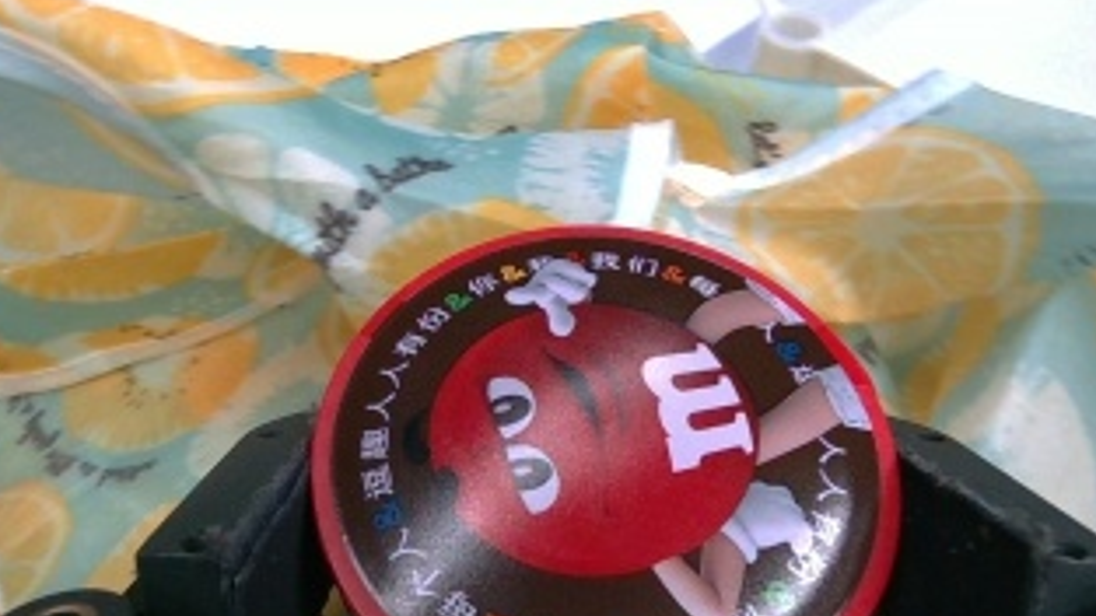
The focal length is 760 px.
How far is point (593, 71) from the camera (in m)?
0.164
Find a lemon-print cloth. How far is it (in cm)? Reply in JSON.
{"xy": [110, 211], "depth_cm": 14.4}
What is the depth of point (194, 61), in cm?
10.7
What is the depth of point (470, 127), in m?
0.173
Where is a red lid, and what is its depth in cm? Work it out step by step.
Pixel: (607, 467)
Endpoints: (320, 511), (893, 476)
Size in pixels = √((893 − 320)² + (511 − 476)²) = 574 px
Physical size ≈ 5.8 cm
Distance = focal length × physical size ÷ size in pixels = 760 × 5.8 ÷ 574 = 7.7 cm
